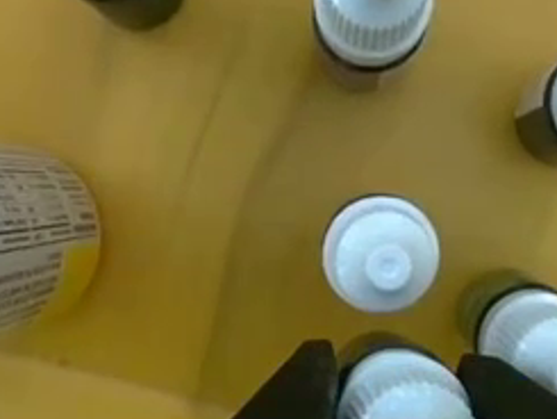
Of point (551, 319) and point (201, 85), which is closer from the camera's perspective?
point (551, 319)

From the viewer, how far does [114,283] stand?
149 mm

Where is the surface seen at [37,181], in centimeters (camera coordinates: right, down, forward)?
(-3.9, -0.4, 12.5)

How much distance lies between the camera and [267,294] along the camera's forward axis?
0.479 feet

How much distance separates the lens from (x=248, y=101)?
14.6cm

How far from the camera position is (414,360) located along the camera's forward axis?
90mm

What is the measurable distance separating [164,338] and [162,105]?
0.150 feet

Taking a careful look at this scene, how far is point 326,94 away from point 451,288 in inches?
1.77

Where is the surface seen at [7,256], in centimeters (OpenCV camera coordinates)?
(-3.7, 0.7, 10.4)

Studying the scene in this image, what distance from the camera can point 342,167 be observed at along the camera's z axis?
144 millimetres

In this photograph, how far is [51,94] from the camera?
0.150 metres

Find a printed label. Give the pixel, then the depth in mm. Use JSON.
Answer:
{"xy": [5, 219], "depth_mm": 105}

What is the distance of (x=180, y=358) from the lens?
0.485ft

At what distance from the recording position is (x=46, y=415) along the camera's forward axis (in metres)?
0.150

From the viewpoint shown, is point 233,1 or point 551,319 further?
point 233,1

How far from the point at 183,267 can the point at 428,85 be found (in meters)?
0.060

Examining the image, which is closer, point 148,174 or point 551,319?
point 551,319
